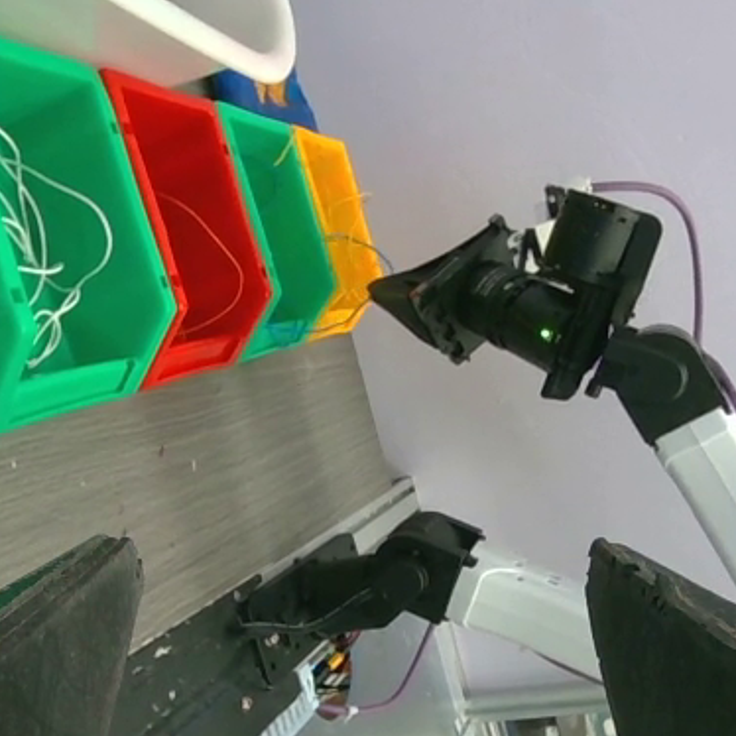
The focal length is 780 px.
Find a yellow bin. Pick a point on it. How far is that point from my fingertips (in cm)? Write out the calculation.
Where the fingertips would meet: at (360, 547), depth ≈ 14.9 cm
Yellow bin: at (325, 158), depth ≈ 72.1 cm
Ahead = object depth - fingertip depth = 72.1 - 14.9 = 57.2 cm
Right of the fingertips ≈ -4.6 cm
Down from the fingertips ≈ -29.4 cm
Total distance = √(ahead² + right² + down²) = √(57.2² + (-4.6)² + (-29.4)²) = 64.5 cm
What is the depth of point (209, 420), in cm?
59.1
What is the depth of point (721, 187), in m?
0.770
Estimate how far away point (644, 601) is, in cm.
11.6
